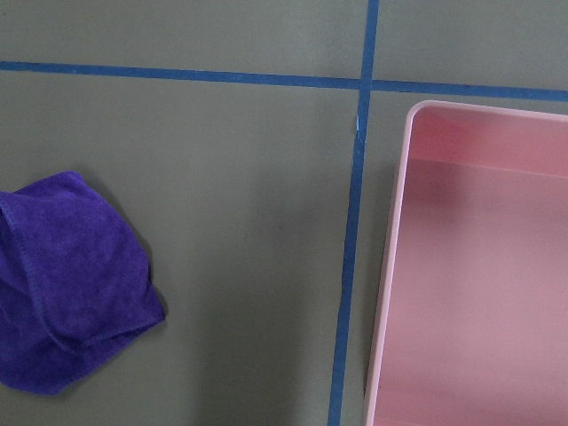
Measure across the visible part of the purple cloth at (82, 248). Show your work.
True size ≈ 18.0 cm
Opposite edges: (82, 178), (82, 377)
Size in the image = 377 - 178 = 199 px
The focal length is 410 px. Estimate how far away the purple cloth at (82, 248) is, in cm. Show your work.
Distance = focal length × true size / size in the image = 410 × 18.0 / 199 = 37.1 cm
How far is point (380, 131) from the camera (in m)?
0.37
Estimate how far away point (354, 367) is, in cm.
34.7
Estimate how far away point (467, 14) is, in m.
0.37
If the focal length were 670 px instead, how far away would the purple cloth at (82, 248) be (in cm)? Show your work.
Distance = focal length × true size / size in the image = 670 × 18.0 / 199 = 60.6 cm
